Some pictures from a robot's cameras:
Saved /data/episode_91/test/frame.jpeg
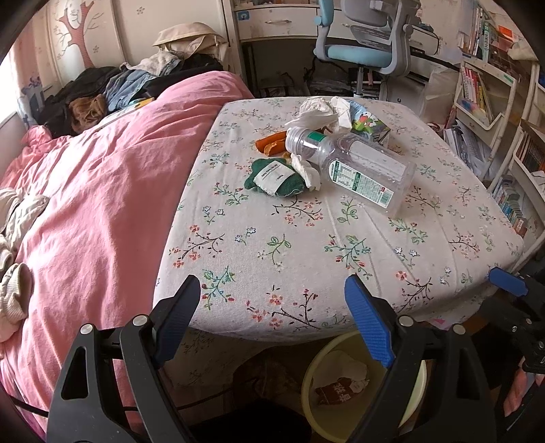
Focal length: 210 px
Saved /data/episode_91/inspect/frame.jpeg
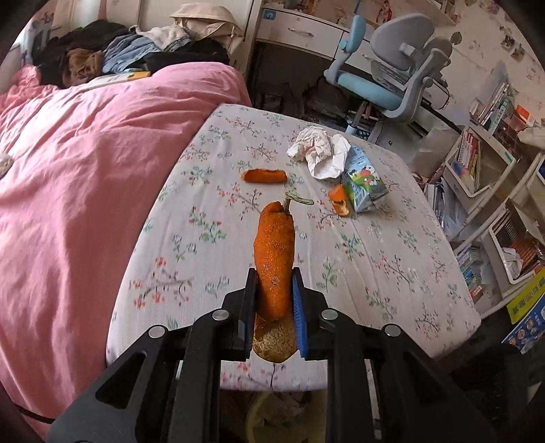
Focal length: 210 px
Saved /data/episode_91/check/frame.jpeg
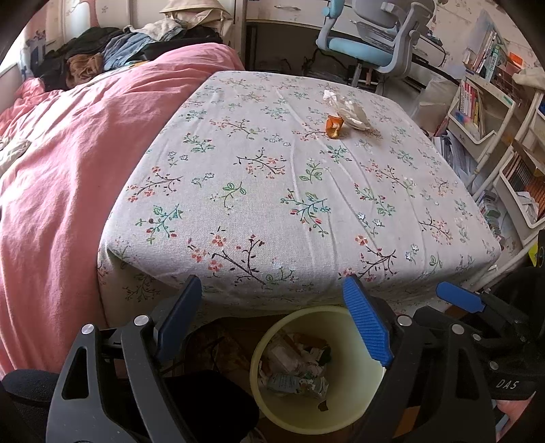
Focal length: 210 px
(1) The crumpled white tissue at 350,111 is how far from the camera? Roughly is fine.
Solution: The camera is 25 cm from the crumpled white tissue at 350,111.
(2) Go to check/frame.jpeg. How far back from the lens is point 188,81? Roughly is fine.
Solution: Roughly 34 cm.
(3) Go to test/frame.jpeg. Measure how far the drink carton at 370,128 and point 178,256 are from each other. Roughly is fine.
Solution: Roughly 29 cm.
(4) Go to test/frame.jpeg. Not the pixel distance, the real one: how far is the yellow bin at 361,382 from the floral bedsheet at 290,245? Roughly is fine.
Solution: About 45 cm, straight-line.
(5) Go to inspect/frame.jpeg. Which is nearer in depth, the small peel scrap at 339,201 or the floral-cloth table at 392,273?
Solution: It's the floral-cloth table.
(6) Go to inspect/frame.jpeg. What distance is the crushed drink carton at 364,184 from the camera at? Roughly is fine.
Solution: I'd estimate 27 cm.
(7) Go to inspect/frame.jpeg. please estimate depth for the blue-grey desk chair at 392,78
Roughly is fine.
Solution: 59 cm or so.
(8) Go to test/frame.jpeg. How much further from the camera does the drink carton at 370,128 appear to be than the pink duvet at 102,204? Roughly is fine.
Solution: The drink carton at 370,128 is farther by 4 cm.
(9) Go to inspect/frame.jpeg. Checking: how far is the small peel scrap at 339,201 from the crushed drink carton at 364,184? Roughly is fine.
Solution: Roughly 4 cm.
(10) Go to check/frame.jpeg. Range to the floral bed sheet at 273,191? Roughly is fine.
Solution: The camera is 19 cm from the floral bed sheet at 273,191.
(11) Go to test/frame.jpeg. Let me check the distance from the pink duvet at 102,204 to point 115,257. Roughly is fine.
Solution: Best guess: 8 cm.
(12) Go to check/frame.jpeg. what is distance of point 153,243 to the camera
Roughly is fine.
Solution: Maybe 15 cm.
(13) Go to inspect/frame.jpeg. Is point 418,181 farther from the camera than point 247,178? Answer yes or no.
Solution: Yes
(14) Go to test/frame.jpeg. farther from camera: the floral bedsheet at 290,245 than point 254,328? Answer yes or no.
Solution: Yes
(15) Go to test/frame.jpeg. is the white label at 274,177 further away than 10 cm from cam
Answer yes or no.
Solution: Yes
